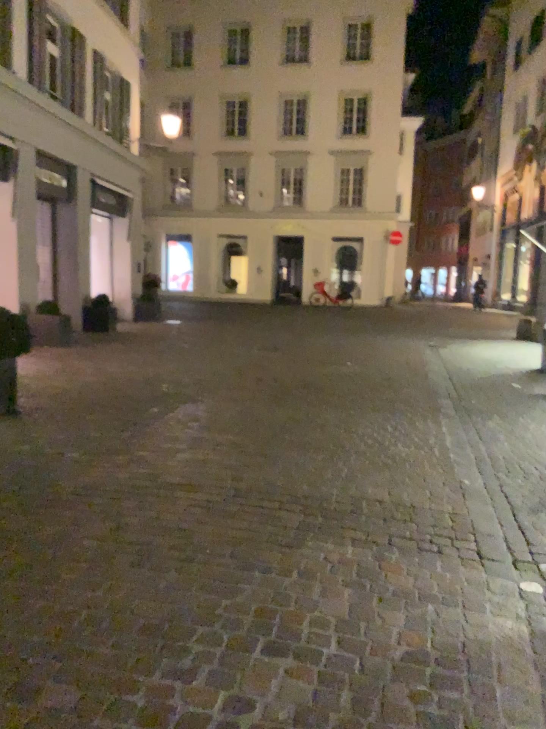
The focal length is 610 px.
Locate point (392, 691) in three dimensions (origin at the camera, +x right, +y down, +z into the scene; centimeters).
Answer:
(40, 112, 203)

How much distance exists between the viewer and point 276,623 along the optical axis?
2.35 m

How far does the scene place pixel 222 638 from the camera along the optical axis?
2.25m

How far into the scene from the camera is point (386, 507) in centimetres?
358

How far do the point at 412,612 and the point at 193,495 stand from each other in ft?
5.09

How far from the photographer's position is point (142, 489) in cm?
369

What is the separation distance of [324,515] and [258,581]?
2.70 feet

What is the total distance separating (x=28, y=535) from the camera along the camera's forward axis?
3.08 metres

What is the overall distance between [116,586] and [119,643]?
0.40m

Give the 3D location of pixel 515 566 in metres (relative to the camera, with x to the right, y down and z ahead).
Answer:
(1.17, 1.01, 2.94)

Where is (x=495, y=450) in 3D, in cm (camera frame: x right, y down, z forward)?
(175, 73, 479)

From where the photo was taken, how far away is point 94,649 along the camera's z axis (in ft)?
7.14

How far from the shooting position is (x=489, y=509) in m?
3.64

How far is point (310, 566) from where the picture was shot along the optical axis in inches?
111

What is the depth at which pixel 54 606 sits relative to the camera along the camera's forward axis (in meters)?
2.44

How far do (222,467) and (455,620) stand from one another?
2.01 meters
